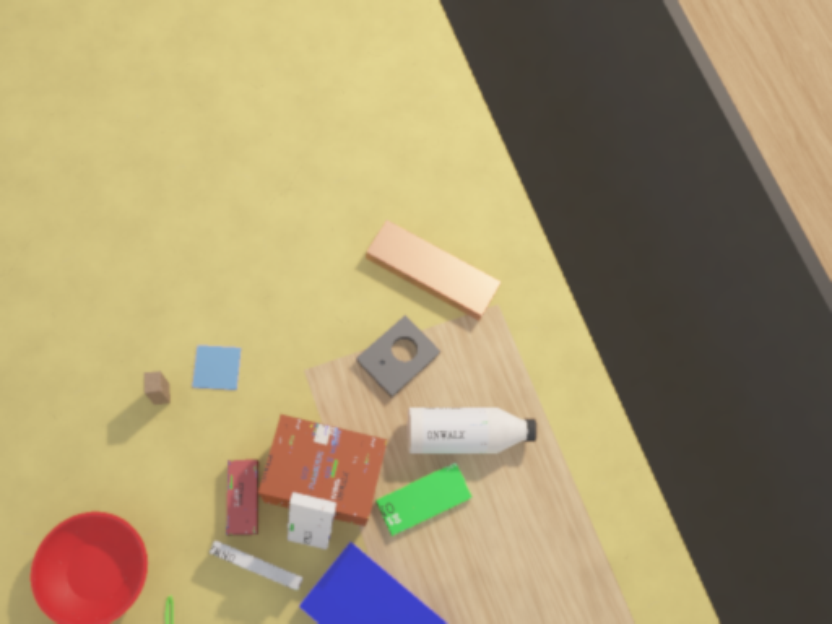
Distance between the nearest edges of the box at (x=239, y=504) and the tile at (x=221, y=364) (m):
0.094 meters
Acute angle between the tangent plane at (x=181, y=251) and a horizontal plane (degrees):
0 degrees
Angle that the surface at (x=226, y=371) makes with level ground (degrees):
0 degrees
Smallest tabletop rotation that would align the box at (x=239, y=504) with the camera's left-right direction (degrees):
87 degrees
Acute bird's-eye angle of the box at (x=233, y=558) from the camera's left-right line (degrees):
22 degrees
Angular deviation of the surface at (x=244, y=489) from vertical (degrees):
90 degrees
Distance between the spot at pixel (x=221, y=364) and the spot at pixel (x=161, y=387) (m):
0.097 meters
